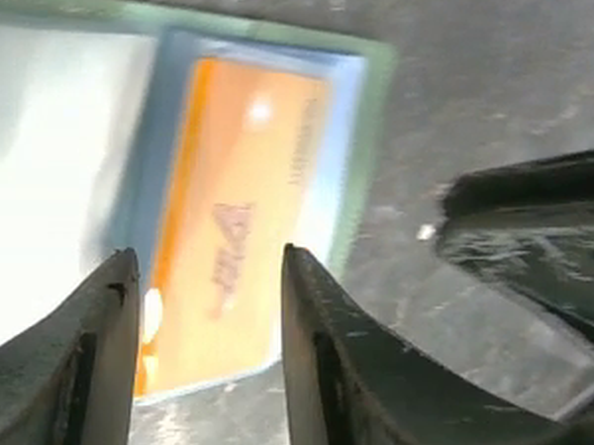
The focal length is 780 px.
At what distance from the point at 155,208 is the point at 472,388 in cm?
11.2

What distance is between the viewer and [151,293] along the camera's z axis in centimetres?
19.0

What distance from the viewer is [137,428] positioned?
225 millimetres

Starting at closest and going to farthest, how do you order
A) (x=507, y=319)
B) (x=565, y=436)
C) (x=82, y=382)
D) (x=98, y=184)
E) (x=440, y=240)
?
1. (x=565, y=436)
2. (x=82, y=382)
3. (x=98, y=184)
4. (x=440, y=240)
5. (x=507, y=319)

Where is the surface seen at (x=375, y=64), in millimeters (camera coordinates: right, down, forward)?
(24, -50, 246)

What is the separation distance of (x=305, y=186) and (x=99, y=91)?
0.072m

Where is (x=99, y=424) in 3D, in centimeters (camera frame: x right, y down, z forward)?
(-2.7, 2.8, 10.6)

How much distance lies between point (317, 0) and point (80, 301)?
0.133 metres

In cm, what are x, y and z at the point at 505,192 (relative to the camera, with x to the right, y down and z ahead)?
(5.2, -0.8, 20.1)

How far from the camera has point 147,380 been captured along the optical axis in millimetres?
198

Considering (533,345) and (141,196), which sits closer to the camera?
(141,196)

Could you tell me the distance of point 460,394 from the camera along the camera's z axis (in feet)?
0.291

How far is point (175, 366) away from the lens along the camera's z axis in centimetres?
20.5

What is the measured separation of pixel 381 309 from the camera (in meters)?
0.295

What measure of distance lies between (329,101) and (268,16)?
3.1 cm

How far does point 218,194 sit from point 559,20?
7.45 inches

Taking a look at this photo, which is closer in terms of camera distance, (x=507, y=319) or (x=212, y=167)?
(x=212, y=167)

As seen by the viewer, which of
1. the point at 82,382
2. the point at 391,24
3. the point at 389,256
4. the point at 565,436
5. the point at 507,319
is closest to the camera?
the point at 565,436

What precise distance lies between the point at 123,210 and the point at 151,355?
3.8 centimetres

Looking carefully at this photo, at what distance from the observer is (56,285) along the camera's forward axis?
0.179 metres

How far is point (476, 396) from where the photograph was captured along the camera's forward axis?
8.9 centimetres

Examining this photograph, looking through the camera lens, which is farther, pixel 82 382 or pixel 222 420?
pixel 222 420

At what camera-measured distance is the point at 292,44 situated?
217 millimetres
